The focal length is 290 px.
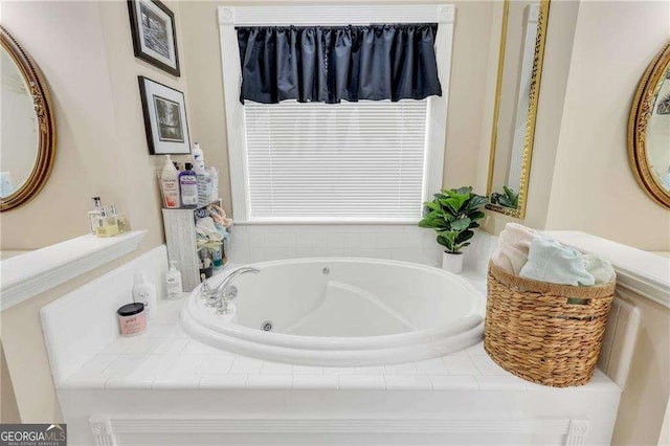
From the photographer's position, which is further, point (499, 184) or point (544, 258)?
point (499, 184)

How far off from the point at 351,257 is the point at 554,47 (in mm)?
1480

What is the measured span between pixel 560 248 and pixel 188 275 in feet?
5.34

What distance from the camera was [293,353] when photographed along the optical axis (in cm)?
100

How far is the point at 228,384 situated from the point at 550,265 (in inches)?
40.7

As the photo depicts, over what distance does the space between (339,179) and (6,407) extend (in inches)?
66.8

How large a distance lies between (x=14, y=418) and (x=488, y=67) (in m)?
2.57

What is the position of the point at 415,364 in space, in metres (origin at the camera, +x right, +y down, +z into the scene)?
(0.28, 0.49, 1.01)

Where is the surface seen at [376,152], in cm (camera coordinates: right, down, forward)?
(27, -47, 192)

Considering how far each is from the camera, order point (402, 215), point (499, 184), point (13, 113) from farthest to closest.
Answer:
point (402, 215) → point (499, 184) → point (13, 113)

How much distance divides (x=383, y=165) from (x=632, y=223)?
1269mm

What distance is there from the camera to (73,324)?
985 mm

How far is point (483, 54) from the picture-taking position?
1.76 meters

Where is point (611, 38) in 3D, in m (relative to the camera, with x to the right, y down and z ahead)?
(1.10, -0.73, 1.16)

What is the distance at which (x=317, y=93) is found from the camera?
1.78m

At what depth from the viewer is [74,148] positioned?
124cm

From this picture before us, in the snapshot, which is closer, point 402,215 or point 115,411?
point 115,411

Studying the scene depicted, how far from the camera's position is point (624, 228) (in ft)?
4.44

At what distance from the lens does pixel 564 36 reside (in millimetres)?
1194

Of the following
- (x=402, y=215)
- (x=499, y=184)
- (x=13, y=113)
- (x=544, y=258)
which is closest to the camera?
(x=544, y=258)

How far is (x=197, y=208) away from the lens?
5.07 ft

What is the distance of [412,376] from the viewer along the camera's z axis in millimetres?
956
